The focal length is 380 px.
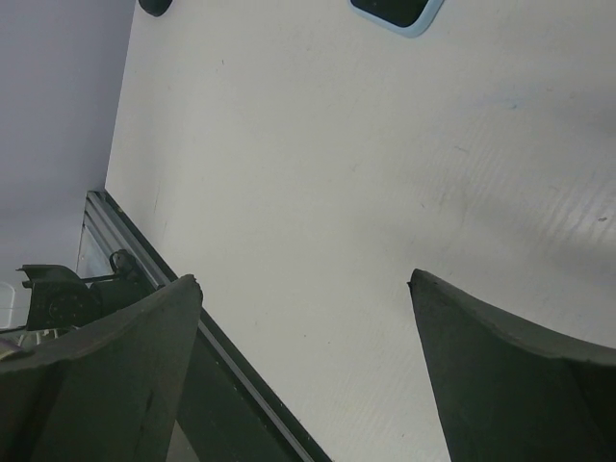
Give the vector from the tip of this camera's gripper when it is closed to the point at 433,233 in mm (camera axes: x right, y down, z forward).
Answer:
(84, -19, 101)

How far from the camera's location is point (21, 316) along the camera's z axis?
42.8cm

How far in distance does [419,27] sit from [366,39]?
0.049m

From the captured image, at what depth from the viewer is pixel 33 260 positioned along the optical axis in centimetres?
73.0

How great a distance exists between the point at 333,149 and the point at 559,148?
16.0cm

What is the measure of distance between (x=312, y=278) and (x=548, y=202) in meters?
0.186

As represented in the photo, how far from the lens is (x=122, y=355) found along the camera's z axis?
87 mm

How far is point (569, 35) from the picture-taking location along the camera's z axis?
0.197m

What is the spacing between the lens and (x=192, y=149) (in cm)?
46.6

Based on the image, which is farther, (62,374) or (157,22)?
(157,22)

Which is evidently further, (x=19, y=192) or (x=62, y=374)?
(x=19, y=192)

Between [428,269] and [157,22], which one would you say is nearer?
[428,269]

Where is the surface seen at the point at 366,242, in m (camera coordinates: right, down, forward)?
(0.044, 0.004, 0.287)

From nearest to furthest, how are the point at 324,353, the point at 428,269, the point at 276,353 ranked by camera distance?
the point at 428,269
the point at 324,353
the point at 276,353

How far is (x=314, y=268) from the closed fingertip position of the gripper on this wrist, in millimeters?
176

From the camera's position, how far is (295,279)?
0.340m

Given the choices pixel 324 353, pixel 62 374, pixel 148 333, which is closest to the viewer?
pixel 62 374

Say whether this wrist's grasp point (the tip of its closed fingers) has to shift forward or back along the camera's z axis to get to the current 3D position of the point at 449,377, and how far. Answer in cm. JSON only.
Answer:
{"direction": "back", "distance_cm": 4.0}

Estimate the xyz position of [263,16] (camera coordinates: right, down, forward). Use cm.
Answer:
(-4.6, -21.8, 37.0)

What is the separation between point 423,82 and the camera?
25.5cm

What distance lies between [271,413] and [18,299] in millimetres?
319

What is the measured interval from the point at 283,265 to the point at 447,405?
9.83 inches

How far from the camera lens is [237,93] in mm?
400

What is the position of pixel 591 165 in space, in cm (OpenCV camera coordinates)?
(14.5, -3.7, 19.1)

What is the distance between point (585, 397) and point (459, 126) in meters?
0.212

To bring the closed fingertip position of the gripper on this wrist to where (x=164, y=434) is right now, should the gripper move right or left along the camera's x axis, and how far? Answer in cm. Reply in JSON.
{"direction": "left", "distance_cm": 4.2}

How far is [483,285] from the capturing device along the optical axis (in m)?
0.228
